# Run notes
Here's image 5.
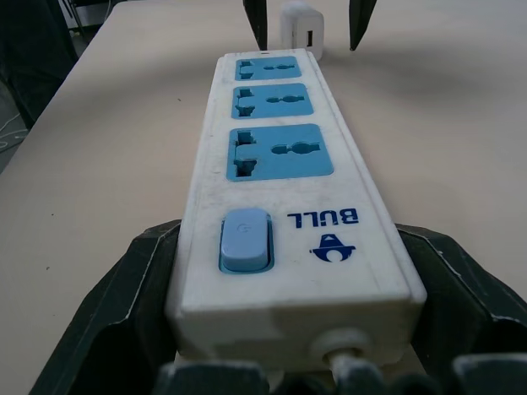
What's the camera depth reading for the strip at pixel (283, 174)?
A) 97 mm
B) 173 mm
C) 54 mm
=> A
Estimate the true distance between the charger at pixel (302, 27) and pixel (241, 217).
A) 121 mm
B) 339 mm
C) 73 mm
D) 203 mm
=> D
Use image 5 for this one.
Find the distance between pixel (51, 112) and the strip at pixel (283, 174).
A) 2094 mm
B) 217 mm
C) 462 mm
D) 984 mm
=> B
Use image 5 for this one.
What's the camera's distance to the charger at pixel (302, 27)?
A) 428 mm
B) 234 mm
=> B
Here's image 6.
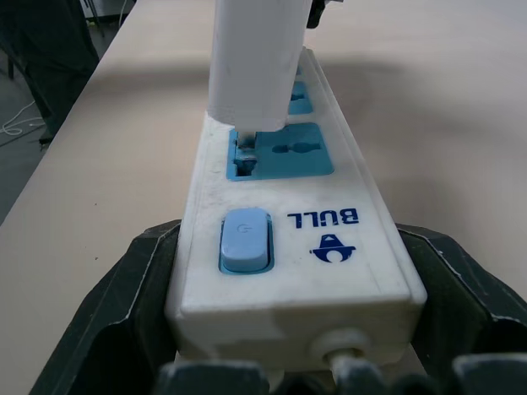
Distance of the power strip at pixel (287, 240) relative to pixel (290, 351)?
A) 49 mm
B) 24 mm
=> B
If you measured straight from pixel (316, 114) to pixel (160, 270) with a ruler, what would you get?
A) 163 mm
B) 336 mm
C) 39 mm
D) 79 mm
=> D
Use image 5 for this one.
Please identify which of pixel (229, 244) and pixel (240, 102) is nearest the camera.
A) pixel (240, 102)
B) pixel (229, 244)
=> B
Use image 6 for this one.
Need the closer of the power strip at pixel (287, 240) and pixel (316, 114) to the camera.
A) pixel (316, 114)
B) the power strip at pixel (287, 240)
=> B
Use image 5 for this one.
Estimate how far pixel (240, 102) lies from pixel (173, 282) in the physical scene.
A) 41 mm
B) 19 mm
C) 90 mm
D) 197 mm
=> C
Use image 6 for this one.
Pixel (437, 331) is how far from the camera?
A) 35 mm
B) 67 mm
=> B
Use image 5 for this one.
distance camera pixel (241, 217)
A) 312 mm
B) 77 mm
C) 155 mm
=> B
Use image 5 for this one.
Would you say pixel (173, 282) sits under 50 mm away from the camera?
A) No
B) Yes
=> A
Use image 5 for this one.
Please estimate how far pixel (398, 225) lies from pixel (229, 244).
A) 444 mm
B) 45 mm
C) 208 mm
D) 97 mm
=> B
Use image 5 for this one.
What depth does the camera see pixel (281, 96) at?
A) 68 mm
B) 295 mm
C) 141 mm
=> C
